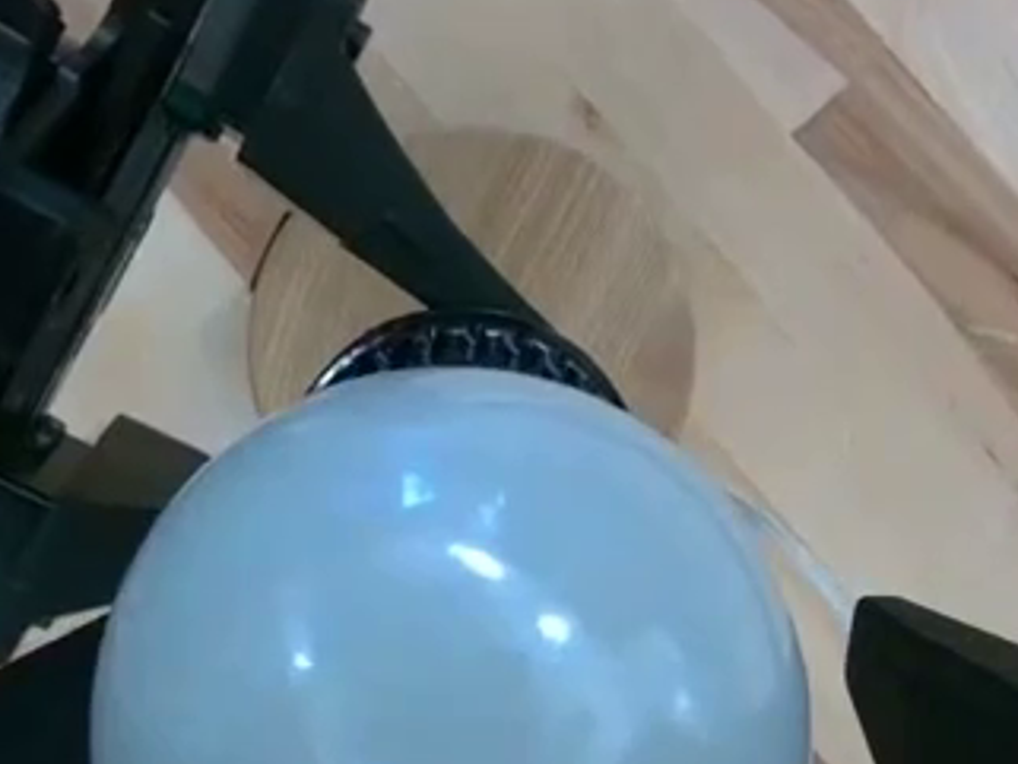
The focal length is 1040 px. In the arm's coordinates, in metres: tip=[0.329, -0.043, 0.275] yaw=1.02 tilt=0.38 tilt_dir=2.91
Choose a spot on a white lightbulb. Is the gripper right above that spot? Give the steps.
White lightbulb: at (455, 733)
Where the gripper would land: (549, 650)
Gap right in the picture ≈ -0.007 m
Gap up in the picture ≈ -0.001 m
Picture right, in the arm's axes = (cos(yaw), sin(yaw)) = (cos(1.02), sin(1.02)) = (0.523, 0.852)
Picture up, in the arm's axes = (-sin(yaw), cos(yaw)) = (-0.852, 0.523)
Move = gap right * picture right + gap up * picture up = -0.007 * (0.523, 0.852) + (-0.001) * (-0.852, 0.523) = (-0.003, -0.006) m
New position = tip + move = (0.329, -0.043) + (-0.003, -0.006) = (0.326, -0.049) m
Length of the move = sqrt((-0.003)^2 + (-0.006)^2) = 0.007 m
Lined up (within 0.02 m)? 0.007 < 0.02, so yes
